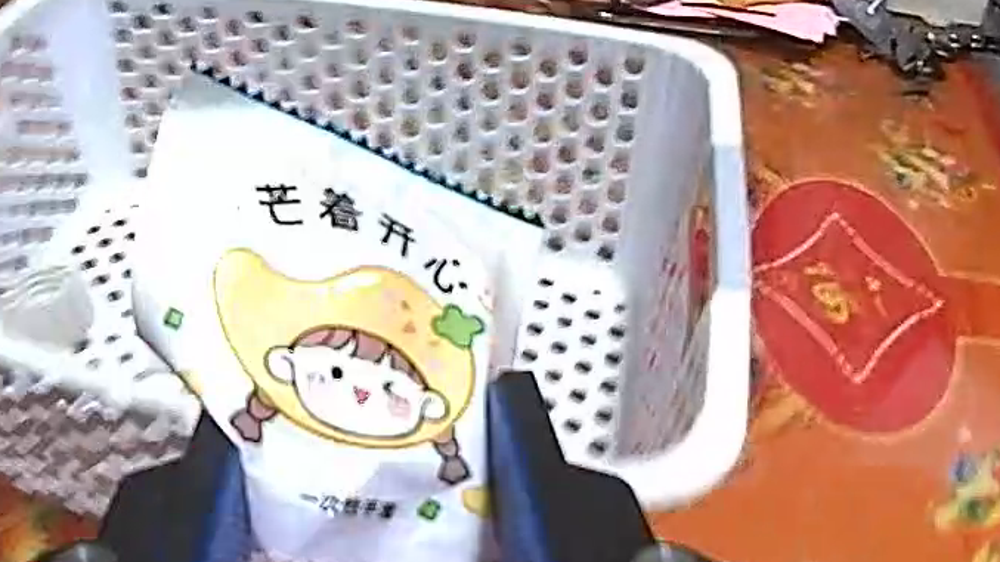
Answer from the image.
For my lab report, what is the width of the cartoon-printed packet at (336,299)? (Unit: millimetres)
Approximately 53 mm
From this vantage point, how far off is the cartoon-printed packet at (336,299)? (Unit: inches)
Approximately 4.9 in
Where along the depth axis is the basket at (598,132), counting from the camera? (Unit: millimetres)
Approximately 365 mm
